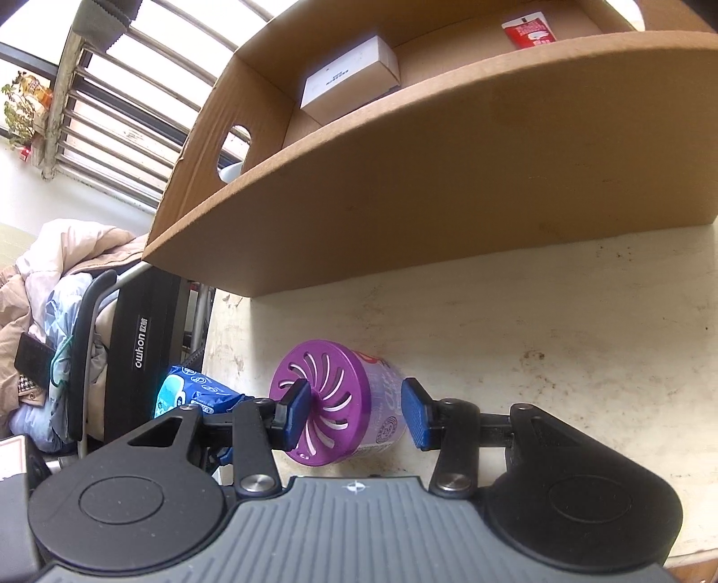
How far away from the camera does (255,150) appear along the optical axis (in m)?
0.317

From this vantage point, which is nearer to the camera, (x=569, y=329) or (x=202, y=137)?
(x=569, y=329)

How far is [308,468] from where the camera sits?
18.3cm

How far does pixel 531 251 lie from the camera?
6.01 inches

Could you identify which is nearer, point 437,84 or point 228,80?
point 437,84

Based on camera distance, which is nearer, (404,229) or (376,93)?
(404,229)

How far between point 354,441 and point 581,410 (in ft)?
0.339

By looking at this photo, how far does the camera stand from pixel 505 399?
14.2 cm

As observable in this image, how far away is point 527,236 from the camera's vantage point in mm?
144

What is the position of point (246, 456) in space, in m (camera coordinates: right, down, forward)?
(-0.023, 0.034, 0.064)

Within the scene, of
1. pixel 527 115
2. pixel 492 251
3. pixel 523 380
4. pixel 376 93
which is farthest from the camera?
pixel 376 93

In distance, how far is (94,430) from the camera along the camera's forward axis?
1.263 ft

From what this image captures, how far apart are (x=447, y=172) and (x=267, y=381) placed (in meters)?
0.211

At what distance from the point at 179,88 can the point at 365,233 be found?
819mm

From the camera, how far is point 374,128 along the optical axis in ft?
0.310

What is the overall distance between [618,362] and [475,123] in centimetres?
11.9

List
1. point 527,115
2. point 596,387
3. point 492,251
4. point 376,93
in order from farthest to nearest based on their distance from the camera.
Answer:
1. point 376,93
2. point 492,251
3. point 596,387
4. point 527,115

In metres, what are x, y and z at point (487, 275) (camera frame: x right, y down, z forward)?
(0.074, -0.014, 0.166)

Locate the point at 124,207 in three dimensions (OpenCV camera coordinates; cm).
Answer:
(-103.0, -42.5, 121.2)

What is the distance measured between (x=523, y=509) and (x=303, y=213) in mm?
143

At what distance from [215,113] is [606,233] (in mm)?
342

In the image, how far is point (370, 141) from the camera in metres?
0.101

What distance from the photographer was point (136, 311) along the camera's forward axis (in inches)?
19.01
